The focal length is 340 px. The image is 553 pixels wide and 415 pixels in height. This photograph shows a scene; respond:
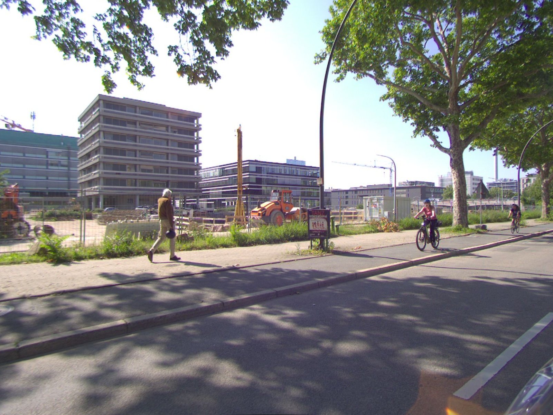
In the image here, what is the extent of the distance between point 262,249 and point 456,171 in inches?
561

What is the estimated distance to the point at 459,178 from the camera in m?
19.9

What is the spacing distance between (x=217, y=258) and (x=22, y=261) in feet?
15.4

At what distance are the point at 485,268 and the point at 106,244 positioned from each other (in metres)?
10.5

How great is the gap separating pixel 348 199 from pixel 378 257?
1121 cm

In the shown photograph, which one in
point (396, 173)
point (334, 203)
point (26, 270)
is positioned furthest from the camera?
point (396, 173)

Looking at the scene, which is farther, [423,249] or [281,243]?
[281,243]

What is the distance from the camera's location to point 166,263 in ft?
28.5

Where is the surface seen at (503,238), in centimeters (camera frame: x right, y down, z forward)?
(1067, 139, 1632)

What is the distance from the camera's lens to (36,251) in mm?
8829

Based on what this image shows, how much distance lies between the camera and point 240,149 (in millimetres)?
65748

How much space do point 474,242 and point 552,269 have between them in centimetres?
588

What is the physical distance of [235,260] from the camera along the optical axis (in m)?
9.10

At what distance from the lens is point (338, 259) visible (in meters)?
9.55

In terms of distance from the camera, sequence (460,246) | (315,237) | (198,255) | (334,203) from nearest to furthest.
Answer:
(198,255)
(315,237)
(460,246)
(334,203)

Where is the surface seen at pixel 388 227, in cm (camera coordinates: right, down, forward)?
(639, 111, 1969)

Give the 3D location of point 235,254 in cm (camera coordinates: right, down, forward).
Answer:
(-124, 135, 1028)

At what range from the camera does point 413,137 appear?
22144 mm

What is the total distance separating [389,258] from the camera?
9.85 m

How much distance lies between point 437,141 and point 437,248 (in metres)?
11.6

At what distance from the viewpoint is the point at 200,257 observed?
9.56m

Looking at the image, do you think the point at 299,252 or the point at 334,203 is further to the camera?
the point at 334,203

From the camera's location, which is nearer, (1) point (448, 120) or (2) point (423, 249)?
(2) point (423, 249)
